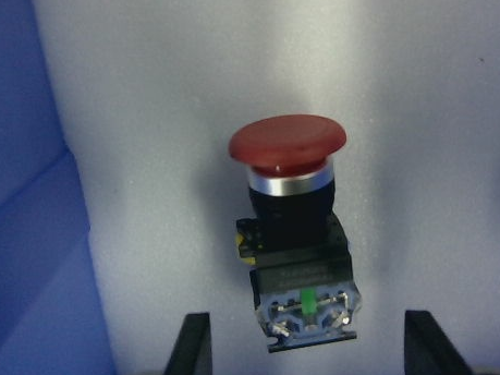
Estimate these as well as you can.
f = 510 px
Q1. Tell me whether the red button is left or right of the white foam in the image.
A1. right

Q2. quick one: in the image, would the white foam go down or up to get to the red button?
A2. down

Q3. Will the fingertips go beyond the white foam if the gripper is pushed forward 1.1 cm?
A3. no

